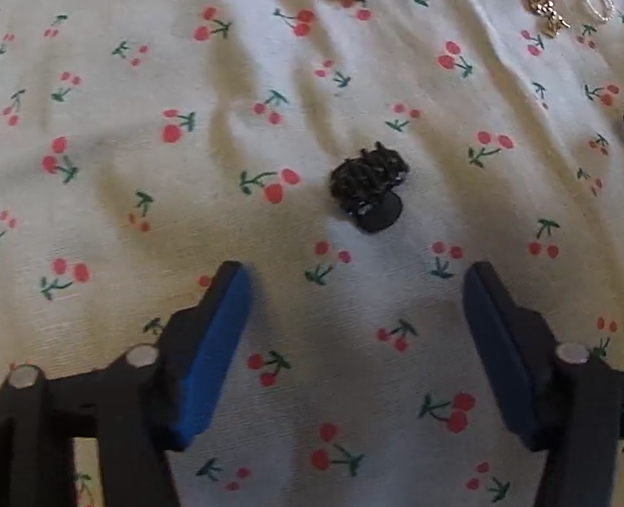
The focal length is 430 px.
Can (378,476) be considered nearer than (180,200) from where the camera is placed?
Yes

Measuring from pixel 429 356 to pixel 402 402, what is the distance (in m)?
0.015

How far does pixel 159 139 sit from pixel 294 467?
0.110 m

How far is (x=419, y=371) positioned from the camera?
11.7 centimetres

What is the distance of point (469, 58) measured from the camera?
0.145 m

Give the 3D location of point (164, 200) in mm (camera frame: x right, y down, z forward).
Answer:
(-47, -15, 130)

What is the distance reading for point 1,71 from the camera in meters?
0.144

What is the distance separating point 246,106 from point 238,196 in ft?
0.104

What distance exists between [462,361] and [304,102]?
9.8 cm

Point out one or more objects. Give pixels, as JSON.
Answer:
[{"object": "pearl ring", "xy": [596, 3]}]

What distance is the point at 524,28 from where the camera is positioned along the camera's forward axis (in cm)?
14.9

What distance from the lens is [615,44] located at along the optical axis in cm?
14.7

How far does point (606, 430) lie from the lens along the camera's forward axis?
55 millimetres

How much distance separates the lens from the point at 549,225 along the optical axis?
12.6 cm

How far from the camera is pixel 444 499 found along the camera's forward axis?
0.110m

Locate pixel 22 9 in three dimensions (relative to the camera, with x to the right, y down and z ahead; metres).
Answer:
(-0.148, -0.107, 0.149)

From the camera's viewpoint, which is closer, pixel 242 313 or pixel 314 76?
pixel 242 313
